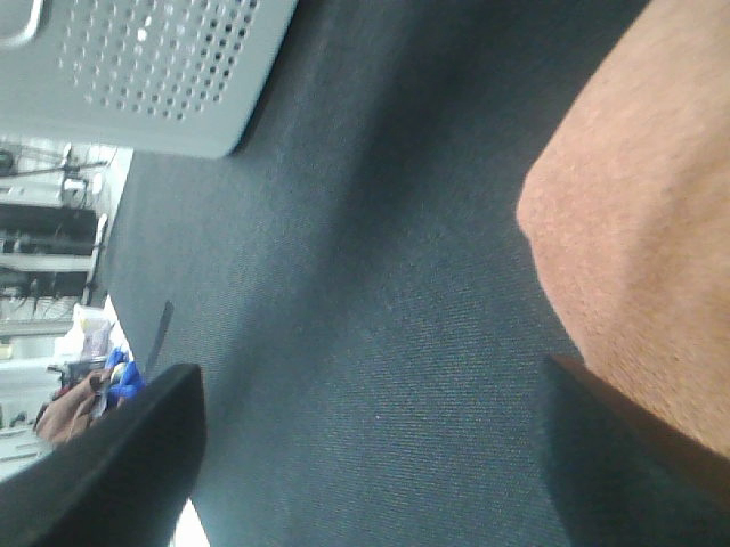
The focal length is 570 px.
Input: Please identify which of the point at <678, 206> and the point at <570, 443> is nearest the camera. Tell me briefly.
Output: Should be the point at <570, 443>.
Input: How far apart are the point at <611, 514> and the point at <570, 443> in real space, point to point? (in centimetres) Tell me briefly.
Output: Looks like 1.5 cm.
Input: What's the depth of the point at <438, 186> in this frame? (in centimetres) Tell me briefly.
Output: Maybe 27.0 cm.
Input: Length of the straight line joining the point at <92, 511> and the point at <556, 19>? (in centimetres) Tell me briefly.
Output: Roughly 22.5 cm.
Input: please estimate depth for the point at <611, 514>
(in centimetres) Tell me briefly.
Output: Looks like 8.9 cm.
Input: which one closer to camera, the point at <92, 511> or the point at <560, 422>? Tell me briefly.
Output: The point at <92, 511>.
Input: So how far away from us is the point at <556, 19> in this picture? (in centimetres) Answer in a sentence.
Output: The camera is 22.5 cm from the point at <556, 19>.
